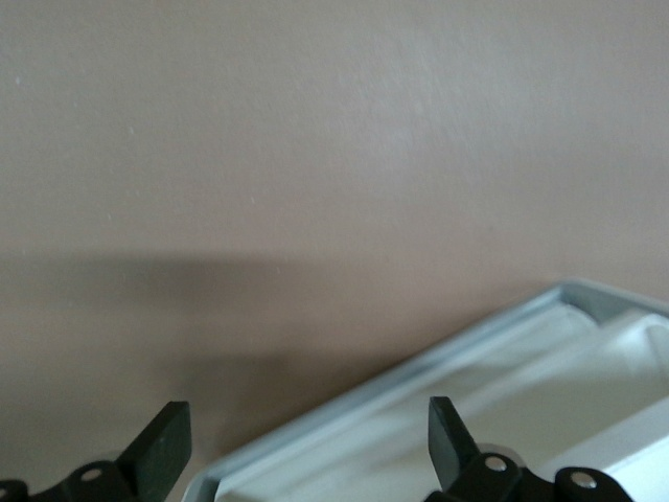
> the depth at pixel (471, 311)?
~26.8 cm
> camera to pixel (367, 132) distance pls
~24.1 cm
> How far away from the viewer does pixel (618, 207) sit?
~26.1 cm
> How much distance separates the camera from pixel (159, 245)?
~24.6 cm
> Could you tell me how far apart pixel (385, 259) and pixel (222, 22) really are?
~16.6 cm
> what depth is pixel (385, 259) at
~25.7 cm
